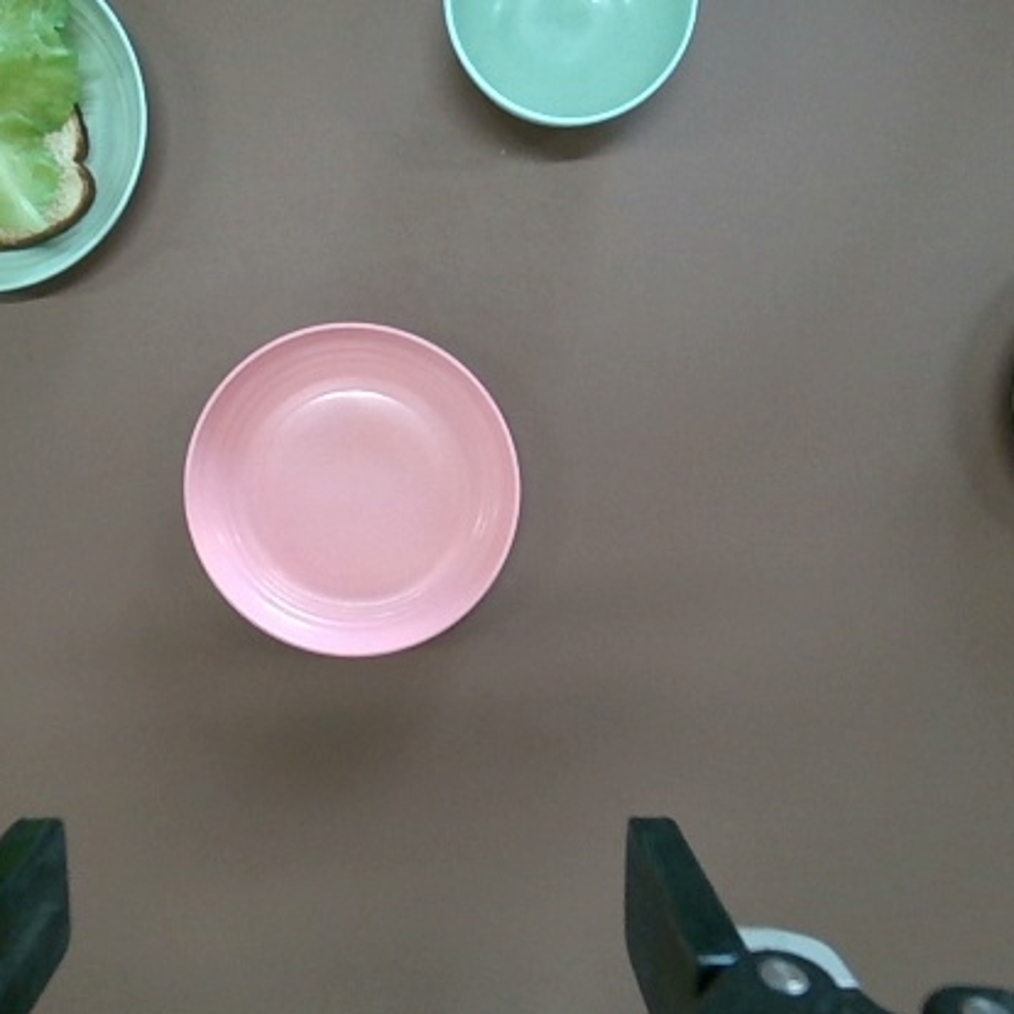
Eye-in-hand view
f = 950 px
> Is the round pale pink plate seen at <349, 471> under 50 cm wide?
Yes.
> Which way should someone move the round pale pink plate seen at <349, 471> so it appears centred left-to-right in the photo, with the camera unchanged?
Right.
